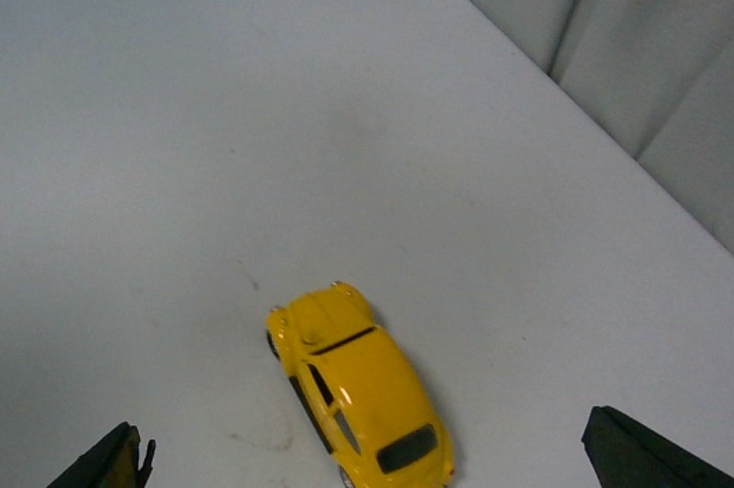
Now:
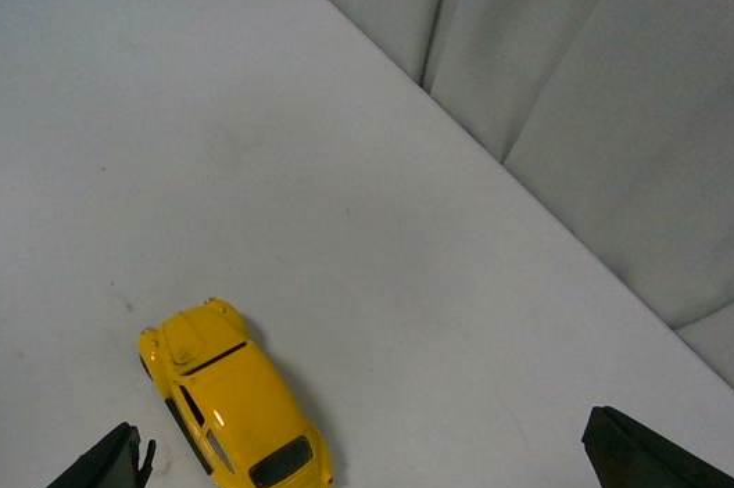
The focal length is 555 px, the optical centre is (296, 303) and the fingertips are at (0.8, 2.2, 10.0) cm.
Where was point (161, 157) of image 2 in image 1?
[287, 141]
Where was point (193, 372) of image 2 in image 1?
[323, 352]
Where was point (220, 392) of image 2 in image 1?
[350, 373]
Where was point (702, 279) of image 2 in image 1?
out of view
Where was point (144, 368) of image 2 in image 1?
[270, 345]
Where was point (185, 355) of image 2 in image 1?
[314, 335]
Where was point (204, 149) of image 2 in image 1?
[328, 134]
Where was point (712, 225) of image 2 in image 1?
out of view
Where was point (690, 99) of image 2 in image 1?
out of view
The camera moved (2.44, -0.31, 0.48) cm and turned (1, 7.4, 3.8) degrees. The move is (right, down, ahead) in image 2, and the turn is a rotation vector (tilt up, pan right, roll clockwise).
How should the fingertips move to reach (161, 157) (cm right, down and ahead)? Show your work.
Match in image 1: (287, 141)
Lens distortion: small
With the camera's turn undone = (287, 141) rotated by (-1, -7.4, -3.8) degrees = (204, 153)
Parallax in x = 204 - 161 = 43 px
Pixels from centre = 204 - 296 = -92 px
Depth = (focal length · move right - pixels from centre · move ahead) / parallax = (555 · 2.44 - (-92) · 0.48) / 43 = (1354.2 - (-44.16)) / 43 = 1398.36 / 43 = 32.5 cm
Right of the camera = (x - centre x) · depth / focal length = (161 - 296) · 32.5 / 555 = -7.9 cm
Down from the camera = (y - centre y) · depth / focal length = (157 - 303) · 32.5 / 555 = -8.5 cm
From the fingertips = (right, down, depth) - fingertips = (-7.9, -8.5, 32.5) - (0.8, 2.2, 10.0) = (-8.7, -10.7, 22.5) cm
Would closing now pinch that exact spot? no
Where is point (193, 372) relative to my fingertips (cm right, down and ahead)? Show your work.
Match in image 1: (323, 352)
Lens distortion: small
With the camera's turn undone = (323, 352) rotated by (-1, -7.4, -3.8) degrees = (255, 362)
Parallax in x = 255 - 193 = 62 px
Pixels from centre = 255 - 296 = -41 px
Depth = (focal length · move right - pixels from centre · move ahead) / parallax = (555 · 2.44 - (-41) · 0.48) / 62 = (1354.2 - (-19.68)) / 62 = 1373.88 / 62 = 22.2 cm
Right of the camera = (x - centre x) · depth / focal length = (193 - 296) · 22.2 / 555 = -4.1 cm
Down from the camera = (y - centre y) · depth / focal length = (372 - 303) · 22.2 / 555 = 2.8 cm
From the fingertips = (right, down, depth) - fingertips = (-4.1, 2.8, 22.2) - (0.8, 2.2, 10.0) = (-4.9, 0.6, 12.2) cm
Would closing now pinch that exact spot? no
